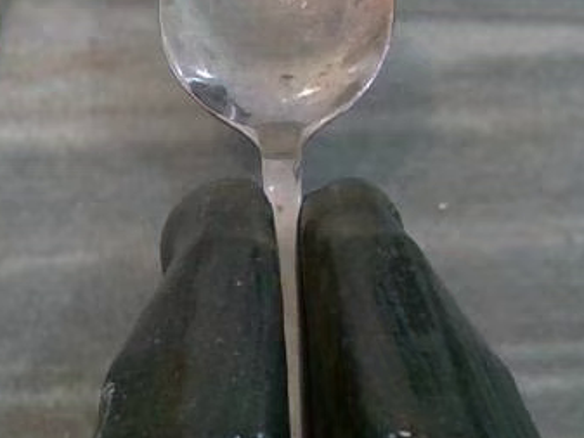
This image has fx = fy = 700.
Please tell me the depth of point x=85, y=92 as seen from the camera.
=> 5.5 inches.
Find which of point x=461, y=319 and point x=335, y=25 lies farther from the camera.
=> Point x=335, y=25.
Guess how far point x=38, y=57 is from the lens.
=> 5.7 inches.
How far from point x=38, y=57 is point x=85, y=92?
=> 0.6 inches.
